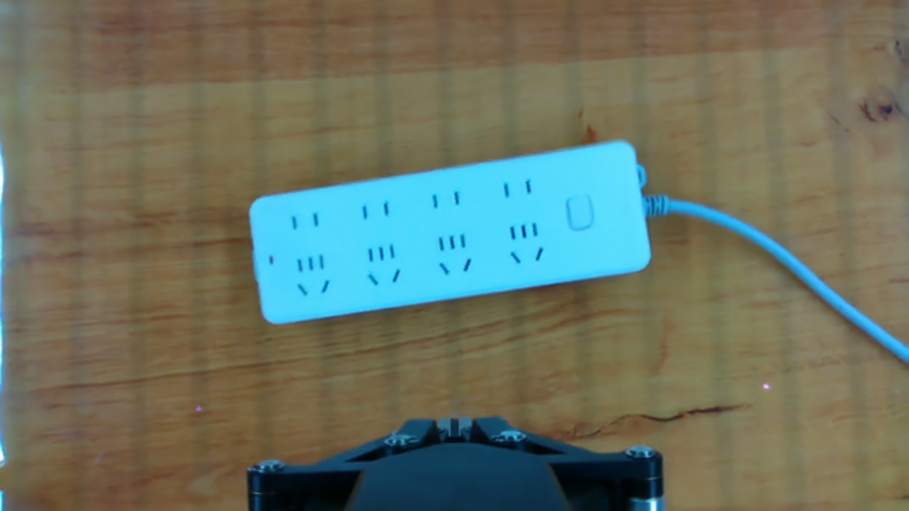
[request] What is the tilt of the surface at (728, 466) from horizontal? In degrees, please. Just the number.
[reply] 0
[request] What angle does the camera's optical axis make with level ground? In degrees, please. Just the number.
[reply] 85
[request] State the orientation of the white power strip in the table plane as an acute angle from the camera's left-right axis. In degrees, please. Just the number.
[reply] 8
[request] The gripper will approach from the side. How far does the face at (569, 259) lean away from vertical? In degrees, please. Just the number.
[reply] 89
